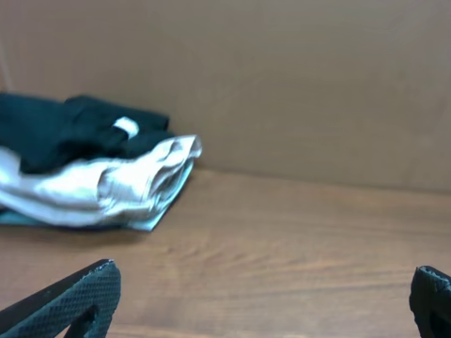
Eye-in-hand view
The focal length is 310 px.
The sideways correction needed to align the end effector with the black garment at column 54, row 131 is 26 centimetres left.
In the gripper's forward direction, the gap from the tips to the black garment at column 54, row 131 measures 28 centimetres.
